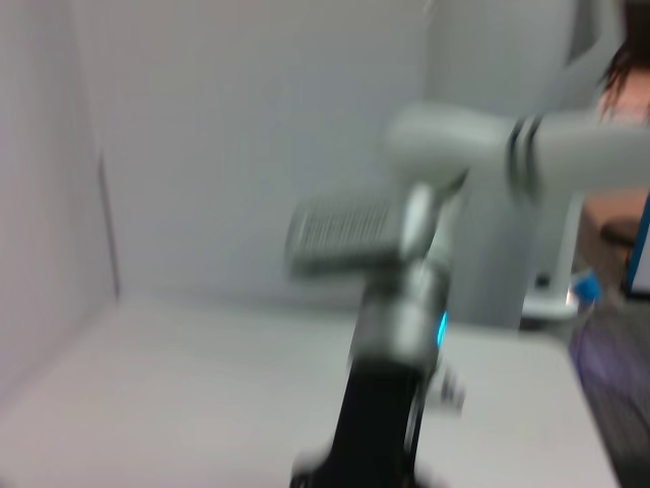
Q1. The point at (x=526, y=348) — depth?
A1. 0.838 metres

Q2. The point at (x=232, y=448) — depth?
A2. 0.640 metres

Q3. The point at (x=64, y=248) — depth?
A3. 0.818 metres

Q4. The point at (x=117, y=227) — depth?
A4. 0.913 metres

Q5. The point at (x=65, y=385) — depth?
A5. 0.748 metres

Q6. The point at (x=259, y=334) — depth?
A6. 0.860 metres

